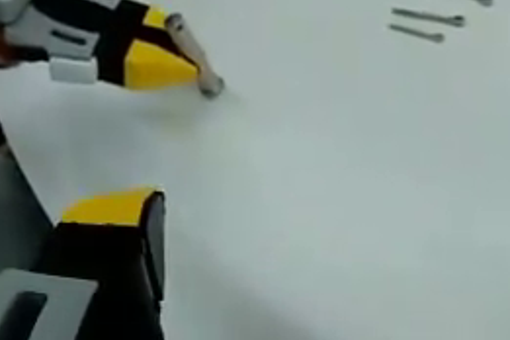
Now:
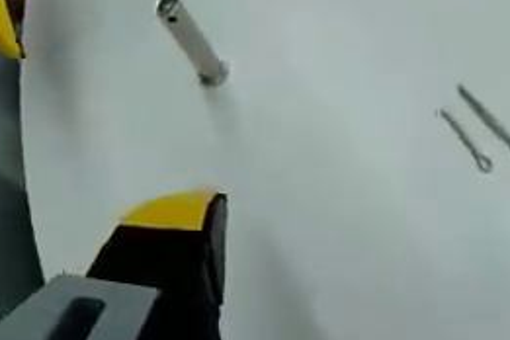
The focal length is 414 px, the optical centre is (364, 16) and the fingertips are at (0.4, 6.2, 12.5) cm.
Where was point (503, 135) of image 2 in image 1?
[437, 19]
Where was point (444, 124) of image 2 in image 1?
[393, 32]
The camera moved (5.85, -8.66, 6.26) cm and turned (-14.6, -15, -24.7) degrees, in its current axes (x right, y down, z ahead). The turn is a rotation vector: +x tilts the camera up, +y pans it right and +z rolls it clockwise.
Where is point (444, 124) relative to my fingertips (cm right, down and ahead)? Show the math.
Match in image 1: (393, 32)
Lens distortion: small
Without the rotation = (393, 32) rotated by (14.6, 15, 24.7) degrees = (519, -38)
Disparity in y = -38 - 124 = -162 px
Pixels from centre = -38 - 16 = -54 px
Depth = (focal length × move down - pixels from centre × move ahead) / disparity = (414 × (-8.66) - (-54) × 6.26) / (-162) = (-3585.24 - (-338.04)) / (-162) = -3247.2 / (-162) = 20.0 cm
Right of the camera ≈ 4.0 cm
Down from the camera ≈ 5.4 cm
Offset = (right, down, depth) - fingertips = (4.0, 5.4, 20.0) - (0.4, 6.2, 12.5) = (3.6, -0.8, 7.5) cm
Would the fingertips close on that exact spot? no
